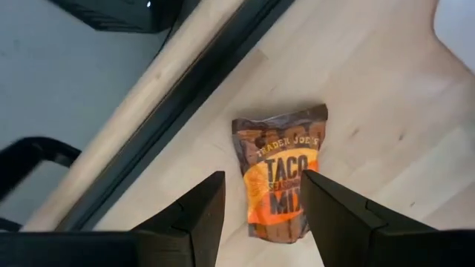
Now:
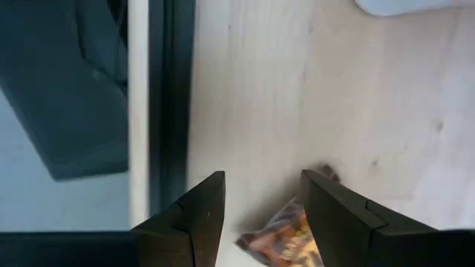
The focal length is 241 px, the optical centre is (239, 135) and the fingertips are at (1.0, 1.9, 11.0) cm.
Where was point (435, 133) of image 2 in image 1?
[396, 141]
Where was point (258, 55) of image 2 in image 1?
out of view
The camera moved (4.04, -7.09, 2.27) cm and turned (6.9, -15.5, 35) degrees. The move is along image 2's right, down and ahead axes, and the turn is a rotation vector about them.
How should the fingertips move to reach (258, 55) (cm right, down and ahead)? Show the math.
Match in image 1: out of view, so can't triangulate
Depth by eye: about 13.3 cm
Right of the camera = (x - centre x) * depth / focal length = (258 - 239) * 13.3 / 241 = 1.0 cm
Down from the camera = (y - centre y) * depth / focal length = (55 - 135) * 13.3 / 241 = -4.4 cm
Offset = (right, down, depth) - fingertips = (1.0, -4.4, 13.3) - (1.0, 1.9, 11.0) = (0.0, -6.3, 2.3) cm
Would the fingertips close on that exact spot? no
